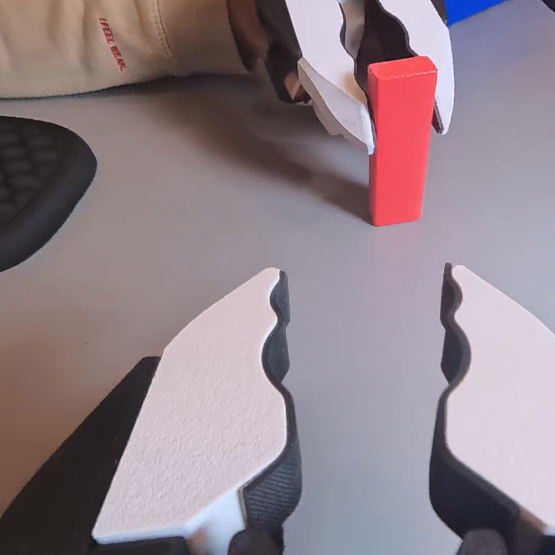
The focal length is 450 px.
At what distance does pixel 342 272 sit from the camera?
24.7 cm

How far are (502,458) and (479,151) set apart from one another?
0.906 feet

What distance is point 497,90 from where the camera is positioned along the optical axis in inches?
13.00

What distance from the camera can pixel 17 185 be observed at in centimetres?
29.9

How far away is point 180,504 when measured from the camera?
0.221 ft

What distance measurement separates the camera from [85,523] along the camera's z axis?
6.8 cm

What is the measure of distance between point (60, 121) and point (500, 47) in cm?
35.8

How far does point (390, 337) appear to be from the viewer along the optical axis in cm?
21.7

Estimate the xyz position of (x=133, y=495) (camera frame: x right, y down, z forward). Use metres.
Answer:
(-0.020, 0.032, 0.070)

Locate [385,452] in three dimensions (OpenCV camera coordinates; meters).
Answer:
(0.048, 0.076, 0.184)

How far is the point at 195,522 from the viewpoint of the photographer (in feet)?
0.211

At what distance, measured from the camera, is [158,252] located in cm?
27.6

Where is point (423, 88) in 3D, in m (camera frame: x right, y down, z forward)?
(0.067, -0.085, 0.196)

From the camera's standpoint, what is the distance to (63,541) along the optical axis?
0.066 meters
